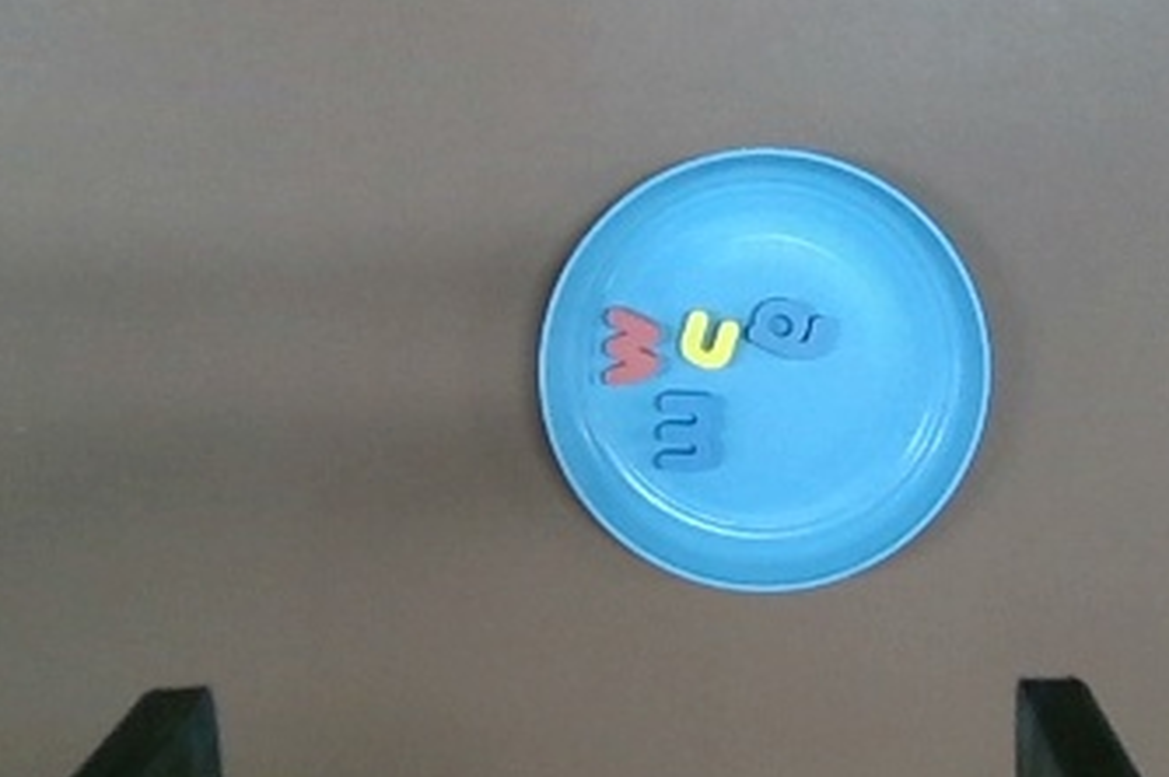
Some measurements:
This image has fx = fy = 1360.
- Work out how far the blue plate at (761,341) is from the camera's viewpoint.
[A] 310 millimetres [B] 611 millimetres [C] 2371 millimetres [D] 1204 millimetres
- B
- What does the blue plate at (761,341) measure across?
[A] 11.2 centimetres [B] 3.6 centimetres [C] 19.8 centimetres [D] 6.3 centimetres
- C
